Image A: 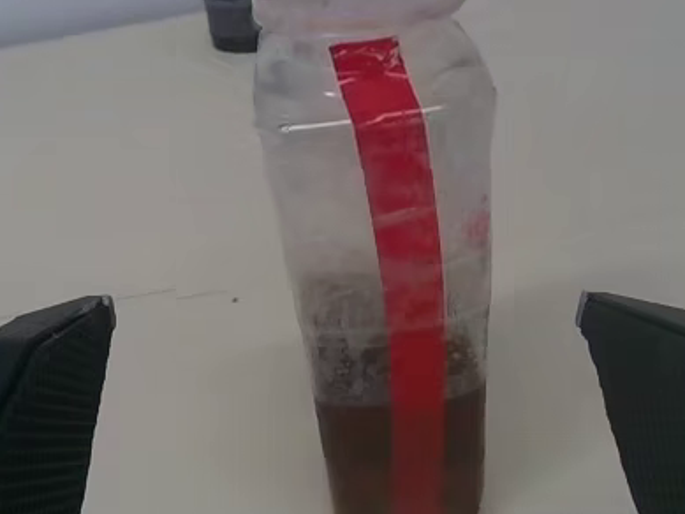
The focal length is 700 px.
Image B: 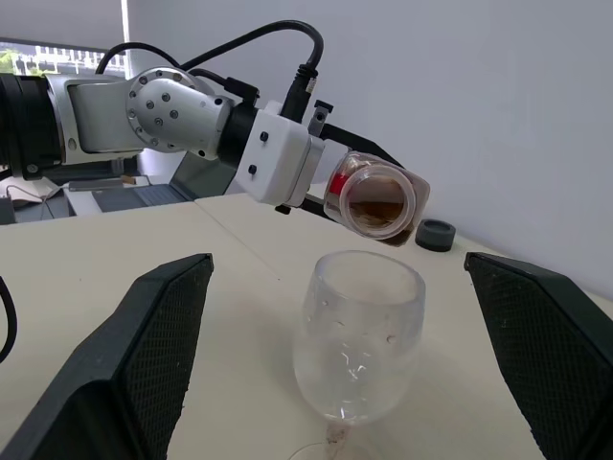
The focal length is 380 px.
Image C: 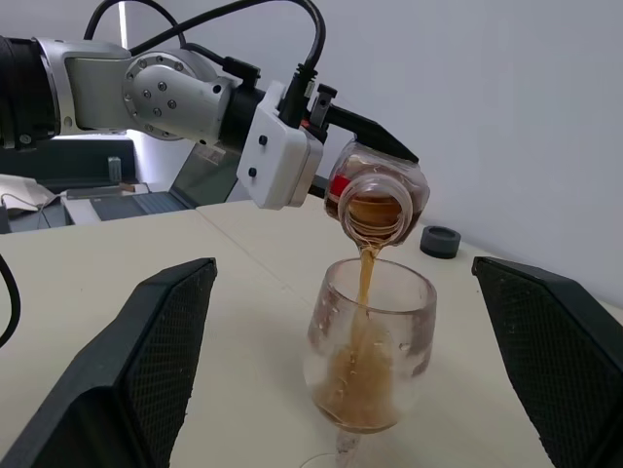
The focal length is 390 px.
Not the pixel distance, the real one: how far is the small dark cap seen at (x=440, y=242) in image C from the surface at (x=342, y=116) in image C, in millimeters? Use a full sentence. The estimated distance from the surface at (x=342, y=116) in image C to the small dark cap seen at (x=440, y=242) in image C is 426 mm.
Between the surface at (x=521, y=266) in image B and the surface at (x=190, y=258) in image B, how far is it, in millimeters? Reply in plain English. Straight-line distance, the surface at (x=190, y=258) in image B to the surface at (x=521, y=266) in image B: 79 mm.
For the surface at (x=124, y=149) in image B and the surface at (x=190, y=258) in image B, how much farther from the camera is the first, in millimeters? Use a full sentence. The offset in depth of the surface at (x=124, y=149) in image B relative to the surface at (x=190, y=258) in image B is 175 mm.
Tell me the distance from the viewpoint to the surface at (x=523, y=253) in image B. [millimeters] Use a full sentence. The picture puts the surface at (x=523, y=253) in image B at a depth of 614 mm.
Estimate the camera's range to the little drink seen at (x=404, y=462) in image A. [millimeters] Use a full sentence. The little drink seen at (x=404, y=462) in image A appears at a camera distance of 173 mm.
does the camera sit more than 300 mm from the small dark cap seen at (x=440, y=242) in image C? Yes.
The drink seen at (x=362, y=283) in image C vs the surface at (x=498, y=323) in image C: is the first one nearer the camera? No.
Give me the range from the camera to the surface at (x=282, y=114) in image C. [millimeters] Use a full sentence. In camera coordinates, the surface at (x=282, y=114) in image C has a depth of 203 mm.
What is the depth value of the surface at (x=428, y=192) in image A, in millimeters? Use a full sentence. From the lens, the surface at (x=428, y=192) in image A is about 135 mm away.
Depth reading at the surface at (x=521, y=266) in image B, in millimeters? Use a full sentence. Seen from the camera, the surface at (x=521, y=266) in image B lies at a depth of 85 mm.
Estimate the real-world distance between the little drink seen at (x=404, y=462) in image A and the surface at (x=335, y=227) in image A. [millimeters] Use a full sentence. The segment joining the little drink seen at (x=404, y=462) in image A and the surface at (x=335, y=227) in image A has a length of 68 mm.
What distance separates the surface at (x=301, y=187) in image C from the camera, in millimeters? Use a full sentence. The surface at (x=301, y=187) in image C lies at roughly 209 mm from the camera.
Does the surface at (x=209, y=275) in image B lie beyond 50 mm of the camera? Yes.
